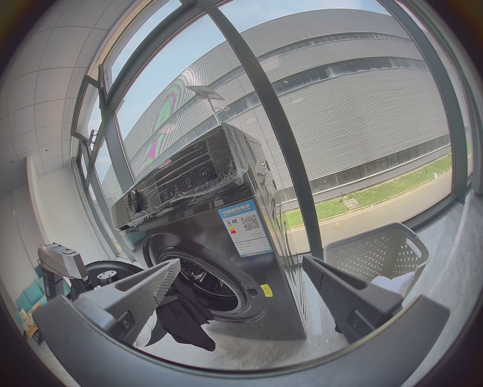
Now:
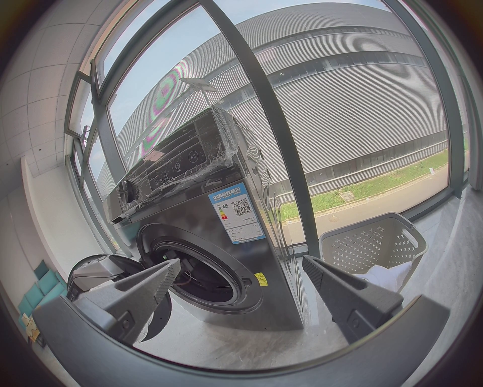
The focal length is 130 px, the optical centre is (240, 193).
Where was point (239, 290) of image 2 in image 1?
[243, 300]
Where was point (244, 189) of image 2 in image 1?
[253, 206]
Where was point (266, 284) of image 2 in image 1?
[271, 295]
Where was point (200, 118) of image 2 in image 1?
[212, 135]
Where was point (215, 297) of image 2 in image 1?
[219, 306]
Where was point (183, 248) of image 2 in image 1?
[189, 258]
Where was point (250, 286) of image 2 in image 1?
[255, 296]
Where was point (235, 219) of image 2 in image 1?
[244, 234]
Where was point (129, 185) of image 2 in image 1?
[137, 195]
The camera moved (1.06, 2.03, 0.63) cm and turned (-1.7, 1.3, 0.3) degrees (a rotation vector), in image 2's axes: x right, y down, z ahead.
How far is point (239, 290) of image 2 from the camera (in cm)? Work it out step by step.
Match in image 1: (243, 300)
Lens distortion: too large to triangulate
Estimated depth ≈ 32.8 cm
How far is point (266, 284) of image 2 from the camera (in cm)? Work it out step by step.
Match in image 1: (271, 295)
Lens distortion: too large to triangulate
Estimated depth ≈ 28.2 cm
